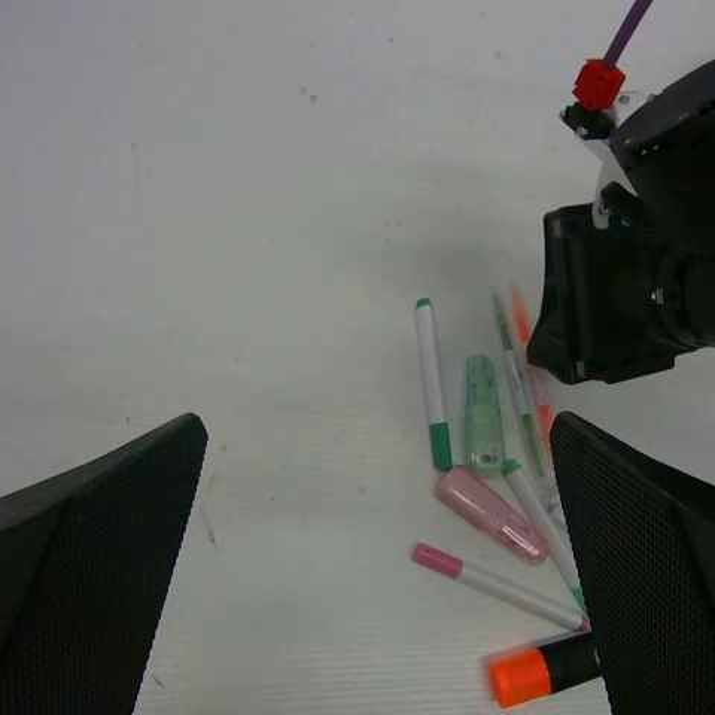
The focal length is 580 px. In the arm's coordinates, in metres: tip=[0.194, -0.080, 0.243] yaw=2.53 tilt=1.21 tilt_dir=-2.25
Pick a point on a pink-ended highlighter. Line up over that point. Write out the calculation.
Pink-ended highlighter: at (464, 492)
Going straight down, the gripper lands at: (316, 532)
Offset right in the picture ≈ 0.094 m
Offset up in the picture ≈ 0.026 m
Picture right, in the arm's axes = (cos(yaw), sin(yaw)) = (cos(2.53), sin(2.53)) = (-0.819, 0.574)
Picture up, in the arm's axes = (-sin(yaw), cos(yaw)) = (-0.574, -0.819)
Move = offset right * picture right + offset up * picture up = 0.094 * (-0.819, 0.574) + 0.026 * (-0.574, -0.819) = (-0.092, 0.033) m
Target = tip + move = (0.194, -0.080) + (-0.092, 0.033) = (0.102, -0.047) m
Length of the move = sqrt((-0.092)^2 + 0.033^2) = 0.098 m
Lined up already (within 0.02 m)? 0.098 >= 0.02, so no
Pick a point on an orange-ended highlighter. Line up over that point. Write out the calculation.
Orange-ended highlighter: at (539, 398)
Going straight down, the gripper lands at: (316, 532)
Offset right in the picture ≈ 0.155 m
Offset up in the picture ≈ 0.095 m
Picture right, in the arm's axes = (cos(yaw), sin(yaw)) = (cos(2.53), sin(2.53)) = (-0.819, 0.574)
Picture up, in the arm's axes = (-sin(yaw), cos(yaw)) = (-0.574, -0.819)
Move = offset right * picture right + offset up * picture up = 0.155 * (-0.819, 0.574) + 0.095 * (-0.574, -0.819) = (-0.181, 0.011) m
Target = tip + move = (0.194, -0.080) + (-0.181, 0.011) = (0.013, -0.069) m
Length of the move = sqrt((-0.181)^2 + 0.011^2) = 0.181 m
Lined up already (within 0.02 m)? 0.181 >= 0.02, so no
